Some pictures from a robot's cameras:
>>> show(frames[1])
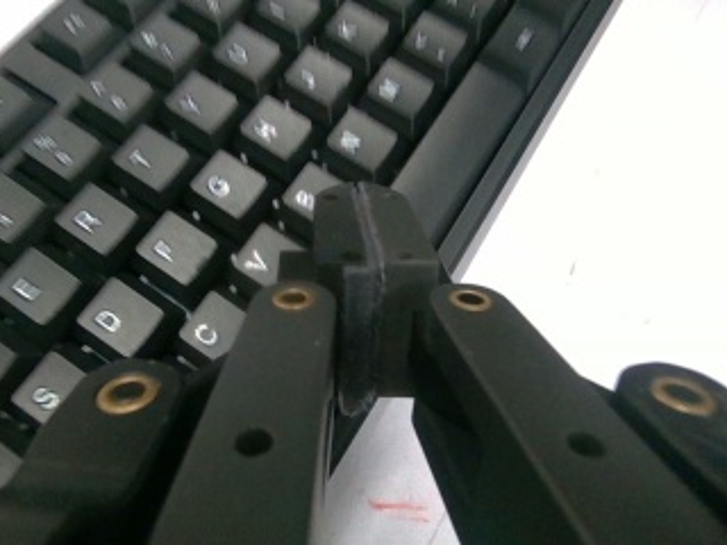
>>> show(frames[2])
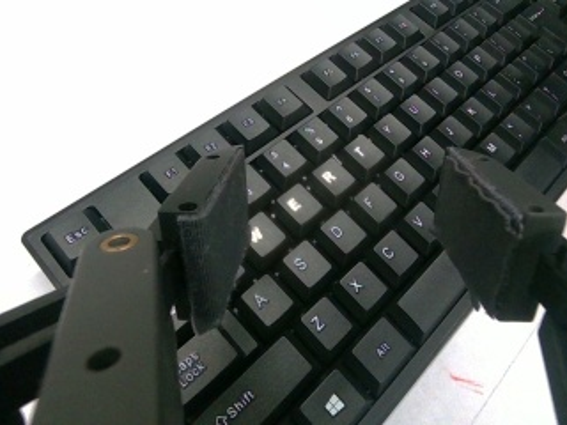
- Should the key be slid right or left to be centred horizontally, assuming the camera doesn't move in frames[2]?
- Left
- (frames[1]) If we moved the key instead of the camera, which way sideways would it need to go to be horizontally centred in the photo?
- Right
